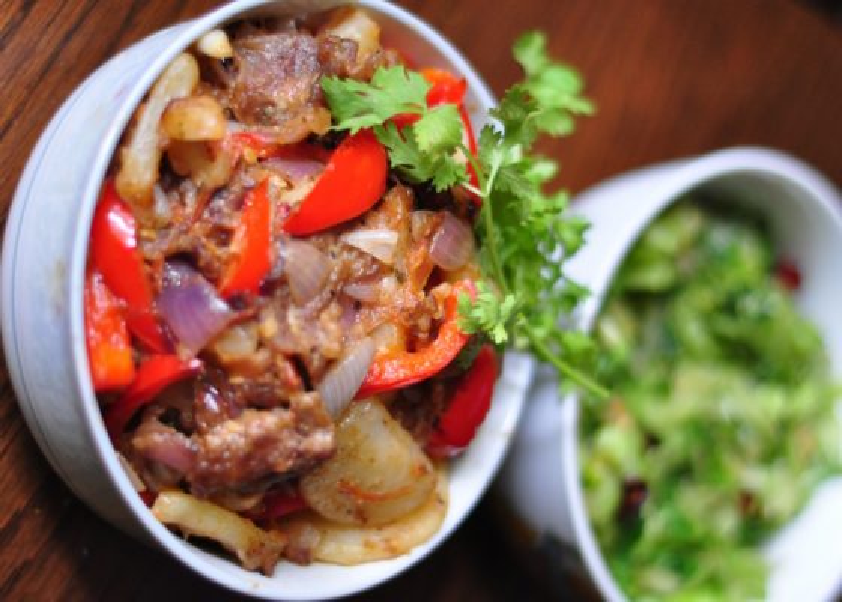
Estimate how far from the lens the potato chunk located at (220, 529) is. Measure in cm.
Approx. 40.0 cm

Please estimate how far the sliced onion located at (191, 306) lies from the white onion slice located at (346, 377). Measure in cm.
Approx. 4.2 cm

What is the depth value of the sliced onion located at (191, 306) (cm)?
Approx. 39.0 cm

how far behind pixel (426, 322), depth-wise, is pixel (681, 361) (cm)?
Approx. 12.7 cm

How far into the scene is the cilantro sprig, counting from the camera (cm)?
Approx. 43.5 cm

How far from the camera would you say the beef piece located at (262, 444) is (cm)?
Approx. 39.1 cm

Say the depth of the white onion slice located at (346, 377). Measure in cm.
Approx. 40.2 cm

I need the actual distance from pixel (681, 361) to the potato chunk located at (220, 529), not the on-screen one. Measure in cm.
Approx. 20.2 cm

